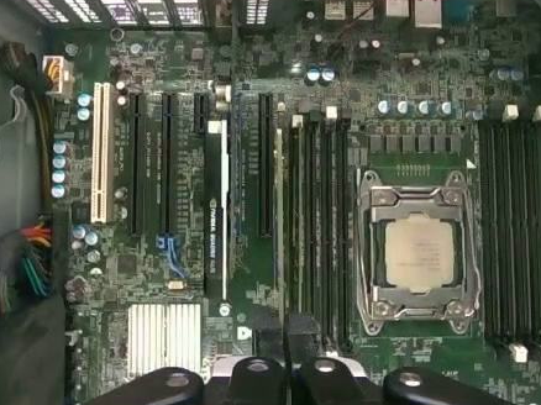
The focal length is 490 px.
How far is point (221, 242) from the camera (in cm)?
23.9
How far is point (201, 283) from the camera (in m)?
0.30
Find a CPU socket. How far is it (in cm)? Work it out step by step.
Position in the image: (418, 272)
Endpoints: (414, 187), (418, 319)
Size in the image = √((418 − 414)² + (319 − 187)²) = 132 px
Real size ≈ 8.2 cm
Depth = focal length × real size / size in the image = 490 × 8.2 / 132 = 30.4 cm
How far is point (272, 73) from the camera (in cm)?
31.8
